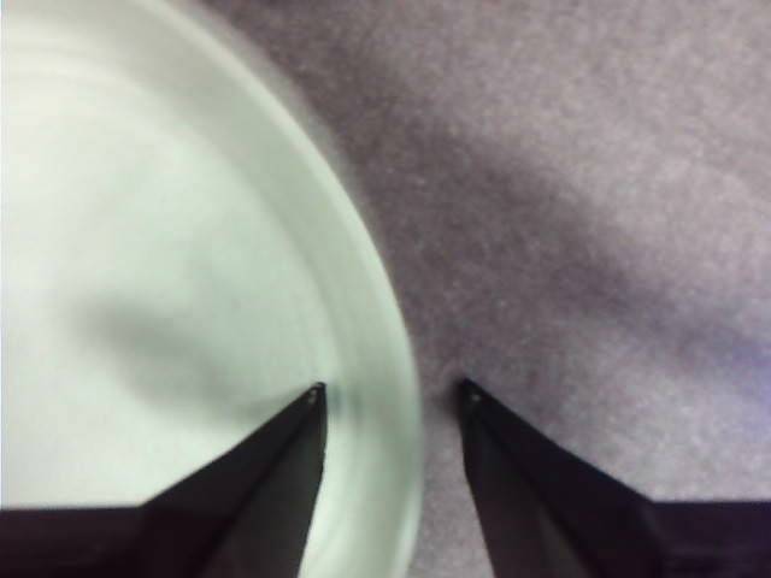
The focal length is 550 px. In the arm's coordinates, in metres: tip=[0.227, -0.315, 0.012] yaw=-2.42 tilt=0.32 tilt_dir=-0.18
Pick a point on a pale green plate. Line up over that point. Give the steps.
Pale green plate: pixel (194, 276)
Where the gripper would land: (394, 400)
Offset right in the image ≈ -0.049 m
Offset up in the image ≈ 0.030 m
Image right, in the arm's axes = (cos(yaw), sin(yaw)) = (cos(-2.42), sin(-2.42)) = (-0.751, -0.661)
Image up, in the arm's axes = (-sin(yaw), cos(yaw)) = (0.661, -0.751)
Move = offset right × image right + offset up × image up = -0.049 × (-0.751, -0.661) + 0.030 × (0.661, -0.751) = (0.057, 0.010) m
Target = tip + move = (0.227, -0.315) + (0.057, 0.010) = (0.284, -0.305) m
Length of the move = √(0.057² + 0.010²) = 0.058 m
Lined up to begin with (within 0.02 m)? 0.058 ≥ 0.02, so no
